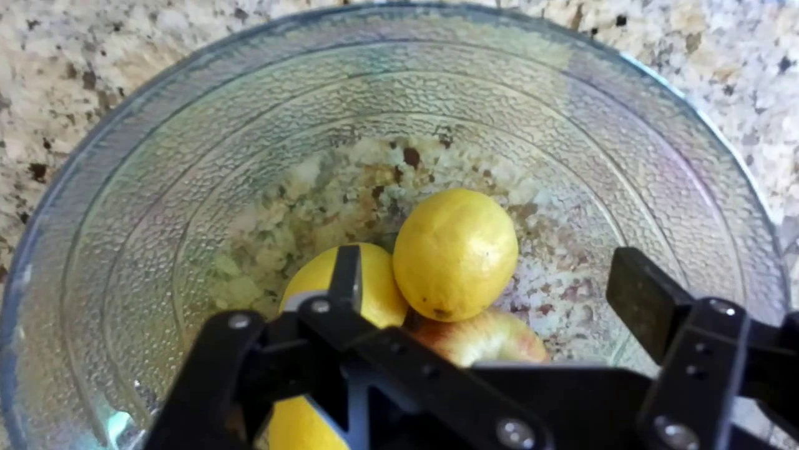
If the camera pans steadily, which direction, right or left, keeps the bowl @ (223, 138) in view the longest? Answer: left
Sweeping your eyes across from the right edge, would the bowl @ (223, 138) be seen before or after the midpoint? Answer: after
